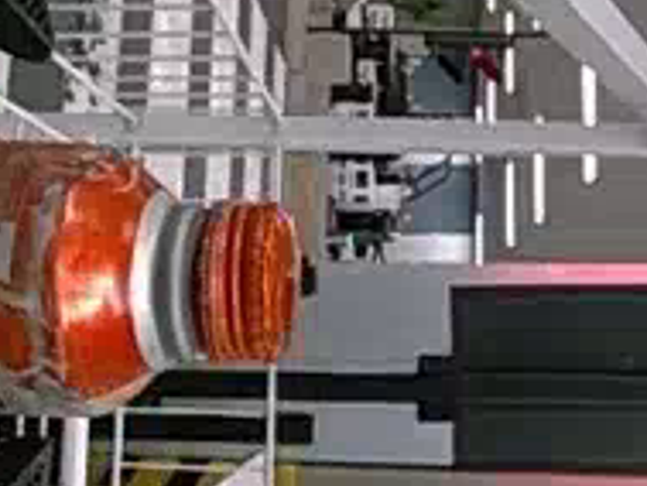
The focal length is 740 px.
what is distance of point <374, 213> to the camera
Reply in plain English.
The estimated depth of point <374, 213> from the camera is 821.5 centimeters.
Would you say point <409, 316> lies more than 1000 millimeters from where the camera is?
Yes
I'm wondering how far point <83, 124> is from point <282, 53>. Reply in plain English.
Going straight from point <282, 53> to point <83, 124> covers 581.2 centimeters.
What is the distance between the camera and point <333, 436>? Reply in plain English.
The camera is separated from point <333, 436> by 192.6 centimeters.
